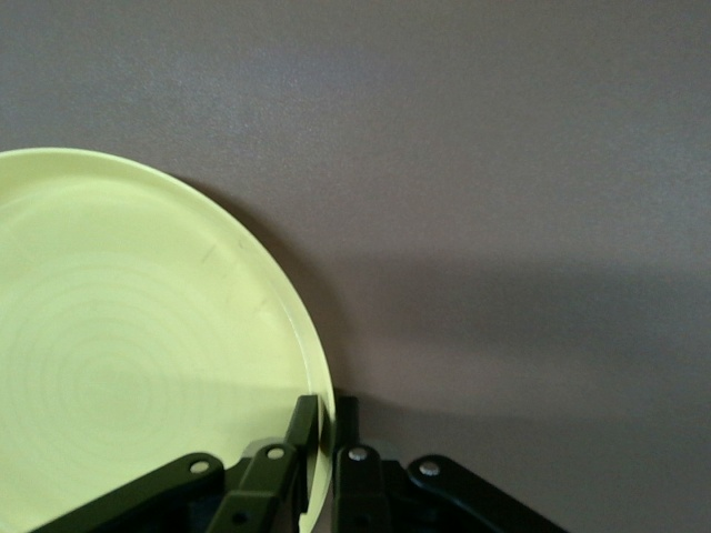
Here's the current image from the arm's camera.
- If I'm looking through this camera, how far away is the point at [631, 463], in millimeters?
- It's 158 millimeters away.
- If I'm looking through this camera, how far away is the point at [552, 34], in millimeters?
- It's 139 millimeters away.
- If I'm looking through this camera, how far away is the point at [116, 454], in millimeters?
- It's 165 millimeters away.
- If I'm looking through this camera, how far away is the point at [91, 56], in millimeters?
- It's 150 millimeters away.
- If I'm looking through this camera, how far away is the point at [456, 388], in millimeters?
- It's 158 millimeters away.
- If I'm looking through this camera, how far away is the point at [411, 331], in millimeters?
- It's 156 millimeters away.
